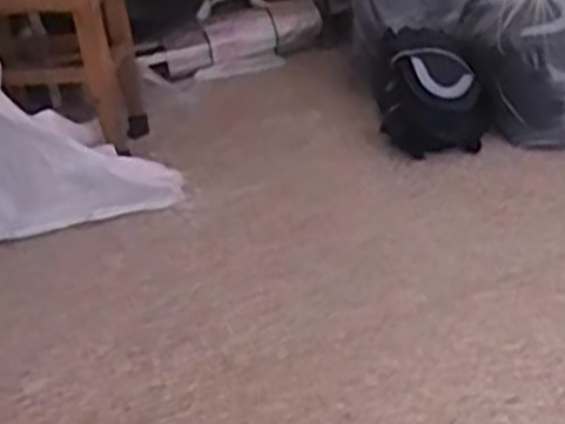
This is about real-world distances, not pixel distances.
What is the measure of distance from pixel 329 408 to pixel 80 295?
1.498 ft

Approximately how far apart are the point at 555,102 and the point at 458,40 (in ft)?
0.680

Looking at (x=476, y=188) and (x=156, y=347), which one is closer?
(x=156, y=347)

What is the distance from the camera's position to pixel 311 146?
1589mm

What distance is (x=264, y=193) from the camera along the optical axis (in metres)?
1.455

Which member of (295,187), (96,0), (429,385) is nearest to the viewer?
(429,385)

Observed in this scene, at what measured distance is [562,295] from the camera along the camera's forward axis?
128.1 cm

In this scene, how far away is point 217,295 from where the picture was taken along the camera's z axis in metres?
1.317

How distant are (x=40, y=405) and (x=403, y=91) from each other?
818 mm

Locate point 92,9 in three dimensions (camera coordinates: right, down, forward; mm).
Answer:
(-273, -291, 1293)

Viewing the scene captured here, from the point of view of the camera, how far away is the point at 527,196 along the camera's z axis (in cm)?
147.9

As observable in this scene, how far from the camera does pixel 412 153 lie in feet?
5.122

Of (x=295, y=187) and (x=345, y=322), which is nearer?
(x=345, y=322)

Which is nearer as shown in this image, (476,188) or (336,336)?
(336,336)

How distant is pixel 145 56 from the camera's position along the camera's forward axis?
1624mm

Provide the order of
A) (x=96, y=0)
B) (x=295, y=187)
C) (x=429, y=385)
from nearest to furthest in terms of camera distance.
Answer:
1. (x=429, y=385)
2. (x=96, y=0)
3. (x=295, y=187)

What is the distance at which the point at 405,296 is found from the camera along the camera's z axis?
1297 mm

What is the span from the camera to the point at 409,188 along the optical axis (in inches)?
59.24

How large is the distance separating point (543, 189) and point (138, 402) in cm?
76.9

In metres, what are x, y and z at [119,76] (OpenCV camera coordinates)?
(-0.256, -0.212, 1.406)

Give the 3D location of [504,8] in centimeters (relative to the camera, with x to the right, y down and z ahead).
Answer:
(40.3, -37.0, 157.3)

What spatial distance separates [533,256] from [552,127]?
31.3 centimetres

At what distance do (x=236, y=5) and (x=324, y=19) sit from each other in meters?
0.190
